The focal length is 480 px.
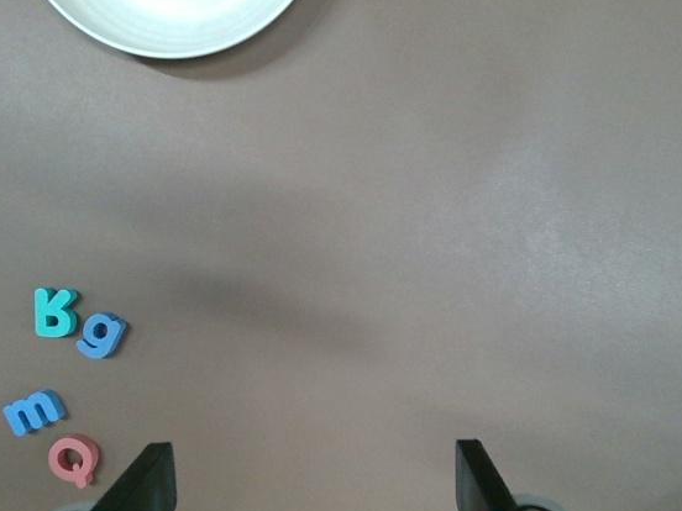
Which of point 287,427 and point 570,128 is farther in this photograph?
point 287,427

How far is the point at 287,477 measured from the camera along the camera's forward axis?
0.336 m

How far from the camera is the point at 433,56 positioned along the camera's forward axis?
1.019ft

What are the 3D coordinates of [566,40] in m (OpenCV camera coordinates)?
(0.143, -0.137, 0.305)

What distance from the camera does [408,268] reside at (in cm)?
32.1

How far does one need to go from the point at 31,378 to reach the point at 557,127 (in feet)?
1.324

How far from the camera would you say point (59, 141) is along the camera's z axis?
1.078ft

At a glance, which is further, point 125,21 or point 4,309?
point 4,309

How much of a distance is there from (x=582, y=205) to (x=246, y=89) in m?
0.234

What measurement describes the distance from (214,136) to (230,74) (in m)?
0.041

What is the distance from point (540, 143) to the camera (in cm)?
31.0

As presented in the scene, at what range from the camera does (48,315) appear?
0.330 meters

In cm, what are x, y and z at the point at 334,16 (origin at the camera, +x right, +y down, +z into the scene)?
(-0.4, -15.4, 31.3)

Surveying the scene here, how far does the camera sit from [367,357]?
32.7cm

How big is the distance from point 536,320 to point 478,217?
0.262 feet

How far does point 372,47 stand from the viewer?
312 mm

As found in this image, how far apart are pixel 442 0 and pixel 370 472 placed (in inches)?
12.61

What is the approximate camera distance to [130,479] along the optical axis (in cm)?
12.3

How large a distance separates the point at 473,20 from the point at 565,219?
141 mm

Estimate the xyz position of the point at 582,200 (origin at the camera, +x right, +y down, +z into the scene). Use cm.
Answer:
(15.8, -3.6, 31.1)
